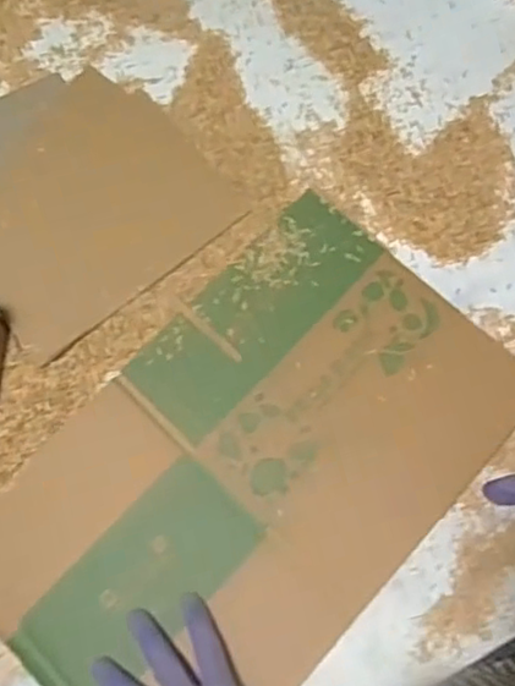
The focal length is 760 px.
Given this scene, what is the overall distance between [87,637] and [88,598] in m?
0.028

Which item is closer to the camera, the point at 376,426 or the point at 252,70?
the point at 376,426

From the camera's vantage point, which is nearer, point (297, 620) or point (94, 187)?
point (297, 620)

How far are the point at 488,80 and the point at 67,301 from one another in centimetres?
48.2

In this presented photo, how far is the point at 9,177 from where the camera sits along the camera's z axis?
2.425 ft

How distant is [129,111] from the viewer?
0.764 meters

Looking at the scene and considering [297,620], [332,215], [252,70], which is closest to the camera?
[297,620]

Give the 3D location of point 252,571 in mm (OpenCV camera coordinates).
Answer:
(-4, 180, 634)

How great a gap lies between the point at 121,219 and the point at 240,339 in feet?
0.557

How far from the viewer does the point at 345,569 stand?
639 mm

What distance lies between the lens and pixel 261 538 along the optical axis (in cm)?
63.7

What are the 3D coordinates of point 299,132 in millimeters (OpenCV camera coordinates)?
(42, -216, 758)

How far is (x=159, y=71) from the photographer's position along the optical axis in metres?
0.785

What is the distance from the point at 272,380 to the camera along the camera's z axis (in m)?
0.666

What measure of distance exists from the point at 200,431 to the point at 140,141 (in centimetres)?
30.2

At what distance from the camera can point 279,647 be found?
24.61 inches

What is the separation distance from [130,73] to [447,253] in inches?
15.00

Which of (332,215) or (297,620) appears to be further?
(332,215)

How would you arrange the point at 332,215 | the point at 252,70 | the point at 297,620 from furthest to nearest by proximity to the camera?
1. the point at 252,70
2. the point at 332,215
3. the point at 297,620

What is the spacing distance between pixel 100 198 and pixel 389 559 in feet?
1.373

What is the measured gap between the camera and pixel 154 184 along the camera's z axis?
0.738 m

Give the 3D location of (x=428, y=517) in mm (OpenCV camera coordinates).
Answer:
(142, 142, 647)

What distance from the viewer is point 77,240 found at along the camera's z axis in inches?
28.14
